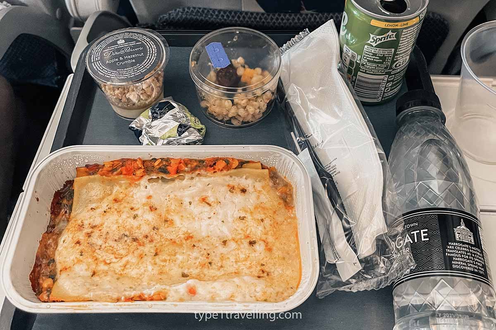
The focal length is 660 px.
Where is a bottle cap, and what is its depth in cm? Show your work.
Location: (417, 100)
Edges: (396, 103), (438, 97)
Size in the image = √((438 - 396)² + (103 - 97)²) = 42 px
Real size ≈ 2.8 cm
Depth = focal length · real size / size in the image = 660 · 2.8 / 42 = 44.0 cm
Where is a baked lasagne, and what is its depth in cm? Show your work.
Location: (170, 234)
Edges: (39, 242), (295, 226)
Size in the image = √((295 - 39)² + (242 - 226)²) = 256 px
Real size ≈ 16.6 cm
Depth = focal length · real size / size in the image = 660 · 16.6 / 256 = 42.8 cm
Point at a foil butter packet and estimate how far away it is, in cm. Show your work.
Location: (168, 125)
Edges: (131, 123), (205, 129)
Size in the image = √((205 - 131)² + (129 - 123)²) = 74 px
Real size ≈ 5.2 cm
Depth = focal length · real size / size in the image = 660 · 5.2 / 74 = 46.4 cm
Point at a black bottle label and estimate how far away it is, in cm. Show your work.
Location: (445, 245)
Edges: (404, 225), (488, 265)
Size in the image = √((488 - 404)² + (265 - 225)²) = 93 px
Real size ≈ 5.5 cm
Depth = focal length · real size / size in the image = 660 · 5.5 / 93 = 39.0 cm
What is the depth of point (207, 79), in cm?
45.5
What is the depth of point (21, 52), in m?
0.563
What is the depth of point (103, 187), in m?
0.443
